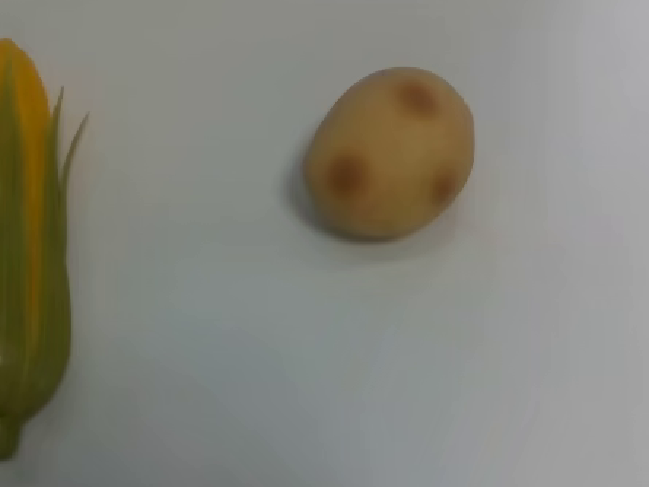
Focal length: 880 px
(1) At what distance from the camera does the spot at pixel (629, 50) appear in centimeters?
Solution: 43cm.
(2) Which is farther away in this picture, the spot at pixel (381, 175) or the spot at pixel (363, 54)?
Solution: The spot at pixel (363, 54).
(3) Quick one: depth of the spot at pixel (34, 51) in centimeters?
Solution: 46cm.
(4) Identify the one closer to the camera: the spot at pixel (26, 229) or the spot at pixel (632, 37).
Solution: The spot at pixel (26, 229).
